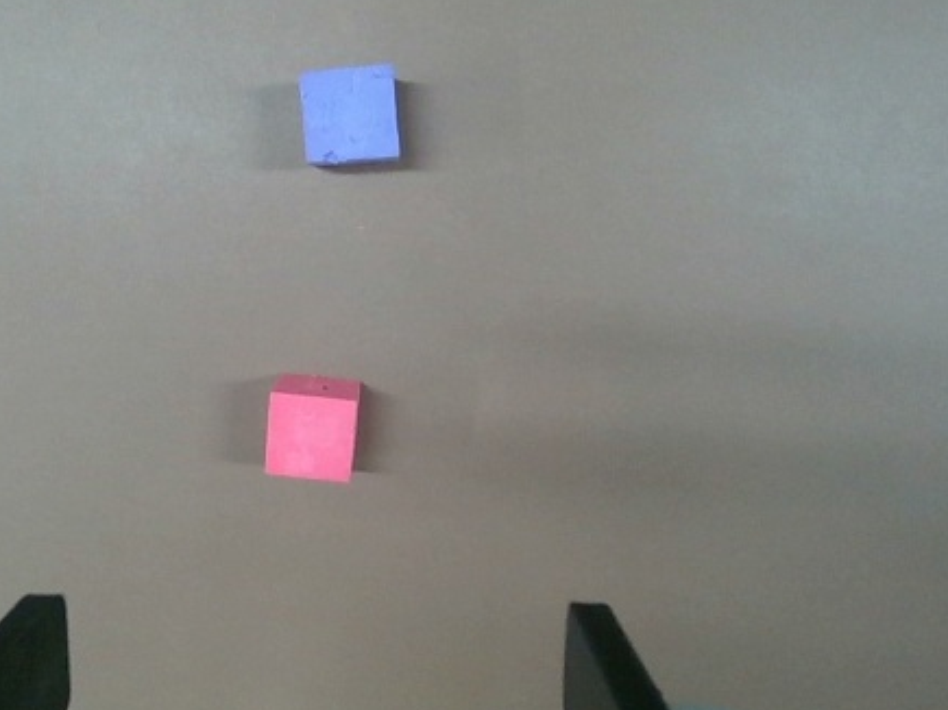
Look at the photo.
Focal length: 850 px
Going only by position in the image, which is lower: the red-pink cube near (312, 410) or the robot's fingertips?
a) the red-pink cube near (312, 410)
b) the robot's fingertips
b) the robot's fingertips
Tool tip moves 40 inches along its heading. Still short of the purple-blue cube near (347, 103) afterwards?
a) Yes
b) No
b) No
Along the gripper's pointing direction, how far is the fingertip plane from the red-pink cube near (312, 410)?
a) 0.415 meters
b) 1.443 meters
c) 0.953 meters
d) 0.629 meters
a) 0.415 meters
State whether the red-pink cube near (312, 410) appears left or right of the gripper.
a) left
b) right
a) left
